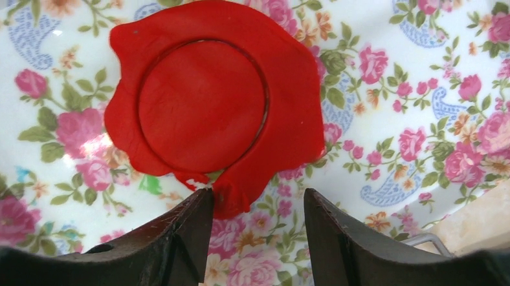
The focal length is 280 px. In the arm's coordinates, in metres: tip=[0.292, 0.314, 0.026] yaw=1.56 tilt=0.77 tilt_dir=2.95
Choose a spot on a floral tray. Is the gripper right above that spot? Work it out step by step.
Floral tray: at (428, 61)
Spot straight below the gripper: (255, 193)
Gap right in the picture ≈ 0.100 m
Gap up in the picture ≈ 0.075 m
Picture right, in the arm's axes = (cos(yaw), sin(yaw)) = (cos(1.56), sin(1.56)) = (0.011, 1.000)
Picture up, in the arm's axes = (-sin(yaw), cos(yaw)) = (-1.000, 0.011)
Move = gap right × picture right + gap up × picture up = 0.100 × (0.011, 1.000) + 0.075 × (-1.000, 0.011) = (-0.074, 0.101) m
New position = tip + move = (0.292, 0.314) + (-0.074, 0.101) = (0.218, 0.415) m
Length of the move = √((-0.074)² + 0.101²) = 0.125 m
Lined up (within 0.02 m)? 0.125 ≥ 0.02, so no
